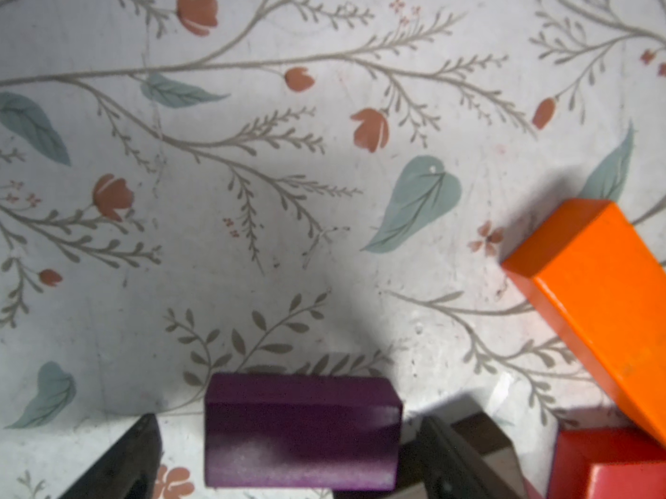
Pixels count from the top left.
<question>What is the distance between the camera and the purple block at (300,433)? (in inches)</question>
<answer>3.7 in</answer>
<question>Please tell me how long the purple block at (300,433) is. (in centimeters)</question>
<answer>5.8 cm</answer>
